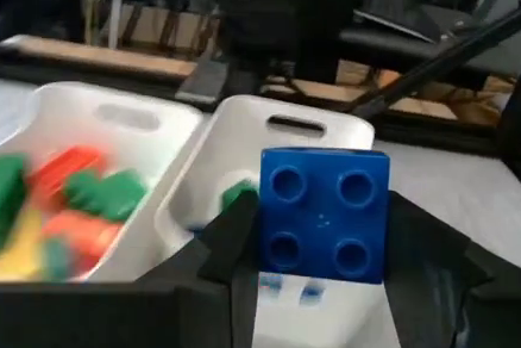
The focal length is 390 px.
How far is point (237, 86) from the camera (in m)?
0.485
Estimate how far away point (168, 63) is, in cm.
59.6
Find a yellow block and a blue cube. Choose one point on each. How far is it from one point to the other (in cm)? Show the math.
Yellow block: at (17, 263), depth ≈ 22.6 cm
Blue cube: at (324, 185), depth ≈ 9.3 cm
Gap in the image plane ≈ 17.5 cm
Depth gap = 22.6 - 9.3 = 13.3 cm
Straight-line distance = sqrt(gap in the image plane^2 + depth gap^2) = sqrt(17.5^2 + 13.3^2) = 22.0 cm
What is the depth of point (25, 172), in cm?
26.7
